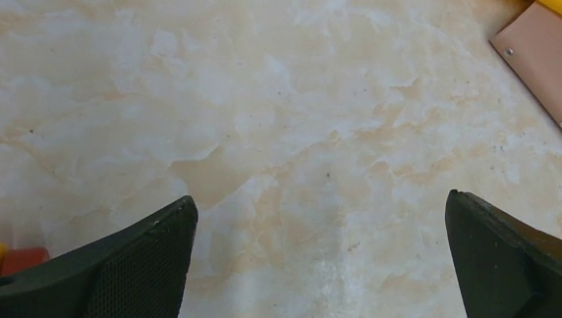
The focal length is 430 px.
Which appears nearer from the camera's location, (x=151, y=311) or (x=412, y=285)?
(x=151, y=311)

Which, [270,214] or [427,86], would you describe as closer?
[270,214]

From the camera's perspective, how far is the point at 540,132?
0.31m

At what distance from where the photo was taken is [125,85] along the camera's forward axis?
233mm

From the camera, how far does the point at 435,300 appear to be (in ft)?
0.83

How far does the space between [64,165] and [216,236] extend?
0.08m

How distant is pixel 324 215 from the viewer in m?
0.25

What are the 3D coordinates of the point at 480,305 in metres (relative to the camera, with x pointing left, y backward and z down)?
(-0.055, -0.112, 0.040)

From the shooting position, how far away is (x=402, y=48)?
0.960ft

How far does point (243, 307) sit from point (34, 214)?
0.11 meters

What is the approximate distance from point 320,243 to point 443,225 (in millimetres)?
87

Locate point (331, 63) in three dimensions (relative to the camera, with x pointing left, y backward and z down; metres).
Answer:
(-0.033, -0.272, -0.062)

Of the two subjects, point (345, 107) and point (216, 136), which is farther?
point (345, 107)

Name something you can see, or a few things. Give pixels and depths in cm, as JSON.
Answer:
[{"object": "table", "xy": [198, 61], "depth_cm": 24.7}]

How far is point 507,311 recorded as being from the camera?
0.10 meters

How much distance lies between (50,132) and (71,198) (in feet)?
0.11

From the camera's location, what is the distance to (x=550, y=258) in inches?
3.33

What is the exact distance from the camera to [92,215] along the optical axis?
0.21 m
